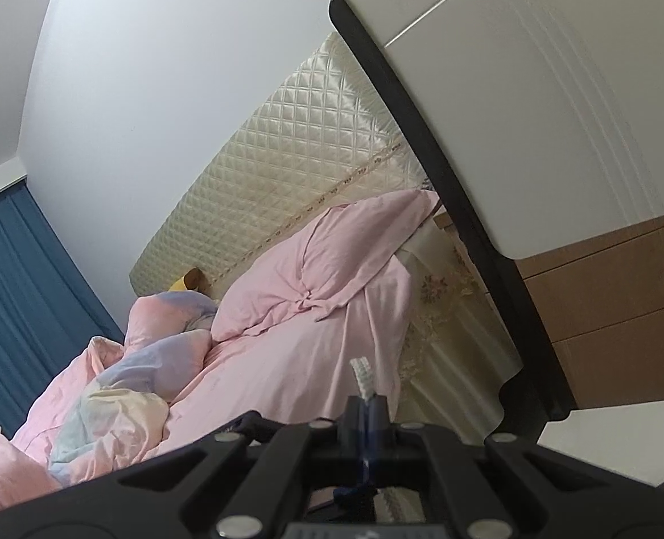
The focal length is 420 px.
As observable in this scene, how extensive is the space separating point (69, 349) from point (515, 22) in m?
3.206

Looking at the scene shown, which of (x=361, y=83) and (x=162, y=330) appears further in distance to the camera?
(x=162, y=330)

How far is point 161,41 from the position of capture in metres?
1.355

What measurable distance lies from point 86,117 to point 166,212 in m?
0.748

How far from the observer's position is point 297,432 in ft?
0.301

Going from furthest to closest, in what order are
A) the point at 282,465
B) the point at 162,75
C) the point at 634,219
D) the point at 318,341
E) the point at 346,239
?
1. the point at 162,75
2. the point at 346,239
3. the point at 318,341
4. the point at 634,219
5. the point at 282,465

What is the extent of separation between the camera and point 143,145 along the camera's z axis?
5.446 feet

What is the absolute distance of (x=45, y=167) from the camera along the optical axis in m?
2.316

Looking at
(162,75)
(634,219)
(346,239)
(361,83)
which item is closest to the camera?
(634,219)

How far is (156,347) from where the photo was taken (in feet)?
3.234

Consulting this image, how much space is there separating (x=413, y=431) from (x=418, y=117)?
33.2cm

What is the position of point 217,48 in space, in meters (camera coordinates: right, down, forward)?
(-0.395, -0.749, 1.258)

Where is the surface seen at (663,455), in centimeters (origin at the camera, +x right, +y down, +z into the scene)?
(28.2, 15.5, 25.5)

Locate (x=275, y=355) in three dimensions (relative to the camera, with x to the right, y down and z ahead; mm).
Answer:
(-90, 133, 656)

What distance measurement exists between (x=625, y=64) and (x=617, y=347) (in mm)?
585

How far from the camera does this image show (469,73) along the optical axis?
12.45 inches

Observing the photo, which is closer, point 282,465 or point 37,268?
point 282,465

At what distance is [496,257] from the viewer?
380mm

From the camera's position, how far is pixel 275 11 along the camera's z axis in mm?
1102

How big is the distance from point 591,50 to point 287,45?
108.5 centimetres

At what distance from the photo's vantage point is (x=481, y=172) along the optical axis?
35.4 cm

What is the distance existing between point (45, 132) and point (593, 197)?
2.842 meters

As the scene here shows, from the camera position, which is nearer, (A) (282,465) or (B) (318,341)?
(A) (282,465)
